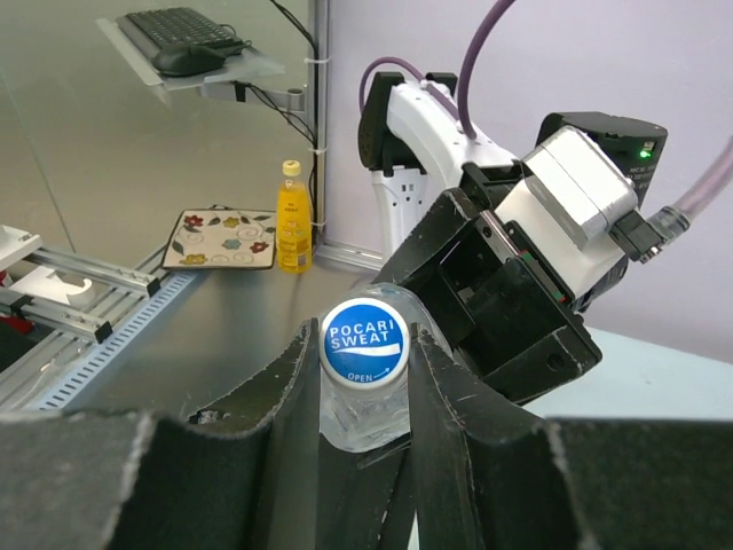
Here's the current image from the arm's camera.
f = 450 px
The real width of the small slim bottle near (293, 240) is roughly 0.061 m.
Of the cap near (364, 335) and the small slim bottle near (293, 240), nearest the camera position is the cap.
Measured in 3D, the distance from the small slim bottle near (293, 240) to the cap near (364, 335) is 0.737 m.
